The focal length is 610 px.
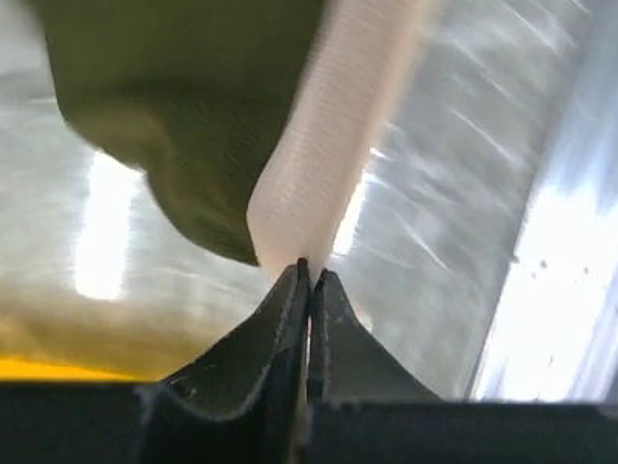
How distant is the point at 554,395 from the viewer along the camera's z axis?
1.243 feet

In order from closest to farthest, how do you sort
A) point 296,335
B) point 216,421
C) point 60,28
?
point 216,421, point 296,335, point 60,28

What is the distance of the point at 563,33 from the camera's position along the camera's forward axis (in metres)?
0.31

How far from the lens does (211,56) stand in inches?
11.20

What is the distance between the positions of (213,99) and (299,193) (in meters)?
0.14

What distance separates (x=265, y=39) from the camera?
0.28 meters

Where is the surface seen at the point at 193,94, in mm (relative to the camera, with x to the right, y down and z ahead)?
(-54, -65, 285)

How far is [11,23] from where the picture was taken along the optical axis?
280 mm

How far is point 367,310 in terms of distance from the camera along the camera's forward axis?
1.137 ft

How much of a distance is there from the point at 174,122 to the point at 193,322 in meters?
0.11

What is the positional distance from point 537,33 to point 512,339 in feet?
0.59

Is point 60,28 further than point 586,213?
No

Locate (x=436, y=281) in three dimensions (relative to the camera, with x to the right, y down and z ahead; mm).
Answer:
(74, 28, 347)

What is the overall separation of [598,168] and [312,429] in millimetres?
351

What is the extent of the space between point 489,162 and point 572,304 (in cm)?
10.8

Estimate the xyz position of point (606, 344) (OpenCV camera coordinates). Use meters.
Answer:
(0.188, 0.071, 0.373)

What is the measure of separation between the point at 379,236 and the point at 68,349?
0.585 ft

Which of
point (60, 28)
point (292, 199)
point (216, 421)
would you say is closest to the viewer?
point (216, 421)

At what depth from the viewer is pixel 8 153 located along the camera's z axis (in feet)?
0.97

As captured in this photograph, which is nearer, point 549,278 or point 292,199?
point 292,199

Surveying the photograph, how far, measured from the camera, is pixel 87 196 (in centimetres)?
30.8

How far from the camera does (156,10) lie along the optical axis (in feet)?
0.92
